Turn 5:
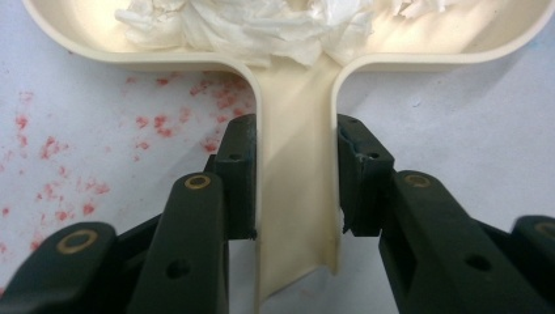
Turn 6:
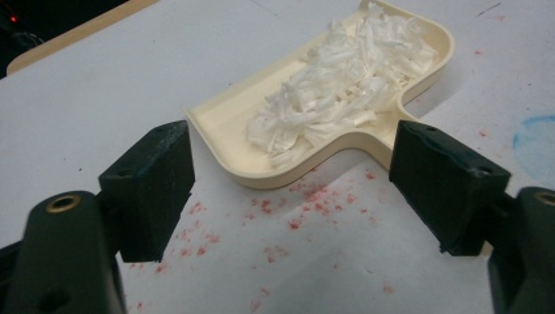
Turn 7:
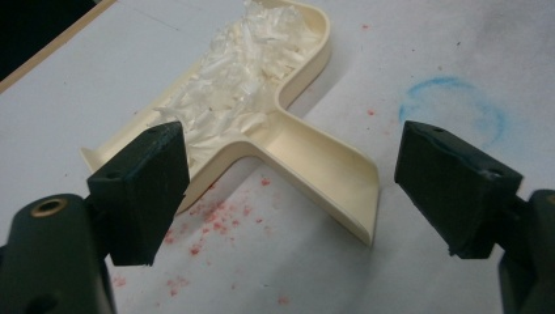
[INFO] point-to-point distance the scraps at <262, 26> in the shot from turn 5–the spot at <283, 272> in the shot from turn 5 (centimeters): 8.3
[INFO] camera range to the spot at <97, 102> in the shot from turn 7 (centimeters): 24.6
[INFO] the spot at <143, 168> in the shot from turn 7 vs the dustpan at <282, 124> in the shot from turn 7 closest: spot at <143, 168> in the shot from turn 7
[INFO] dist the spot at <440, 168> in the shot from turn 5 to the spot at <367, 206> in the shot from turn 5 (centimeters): 5.3
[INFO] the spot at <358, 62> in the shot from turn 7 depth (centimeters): 17.4
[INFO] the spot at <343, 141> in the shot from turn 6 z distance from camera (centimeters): 16.3
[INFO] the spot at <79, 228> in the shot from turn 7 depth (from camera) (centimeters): 6.0
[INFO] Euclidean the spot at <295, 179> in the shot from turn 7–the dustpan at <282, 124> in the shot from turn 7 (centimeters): 4.0
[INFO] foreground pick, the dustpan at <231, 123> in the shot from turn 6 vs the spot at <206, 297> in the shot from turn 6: spot at <206, 297> in the shot from turn 6
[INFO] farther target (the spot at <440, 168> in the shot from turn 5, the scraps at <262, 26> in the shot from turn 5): spot at <440, 168> in the shot from turn 5
